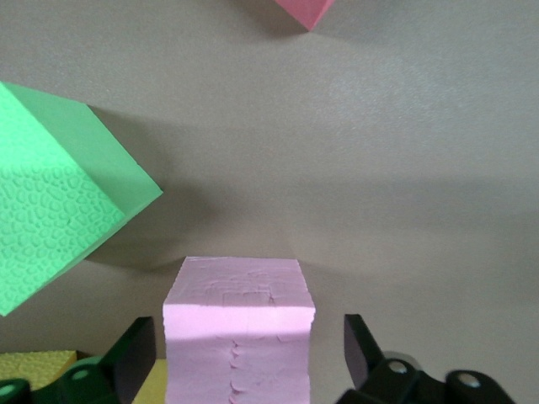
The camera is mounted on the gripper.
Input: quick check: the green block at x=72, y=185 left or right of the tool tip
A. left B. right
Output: A
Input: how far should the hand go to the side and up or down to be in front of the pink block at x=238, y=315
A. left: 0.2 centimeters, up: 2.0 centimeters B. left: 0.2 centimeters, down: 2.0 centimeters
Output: A
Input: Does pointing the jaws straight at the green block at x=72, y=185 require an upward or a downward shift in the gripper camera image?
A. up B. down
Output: A
